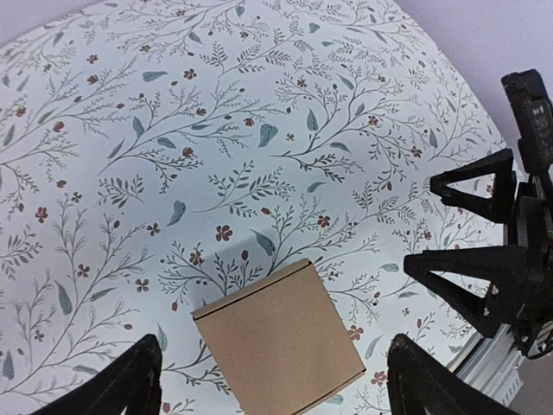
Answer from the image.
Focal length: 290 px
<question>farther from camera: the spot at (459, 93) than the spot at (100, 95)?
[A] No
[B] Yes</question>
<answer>B</answer>
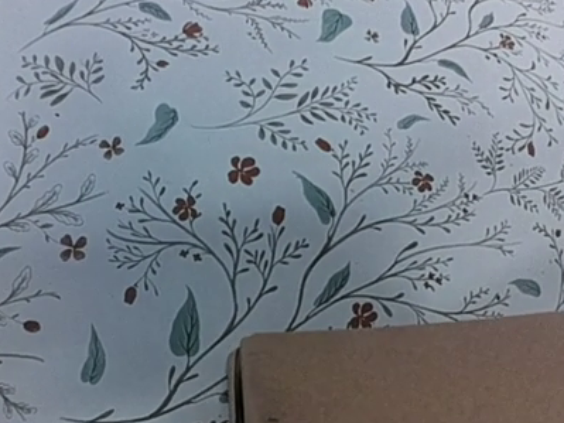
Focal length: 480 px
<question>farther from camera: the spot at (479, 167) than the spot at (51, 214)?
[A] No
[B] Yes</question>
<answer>B</answer>
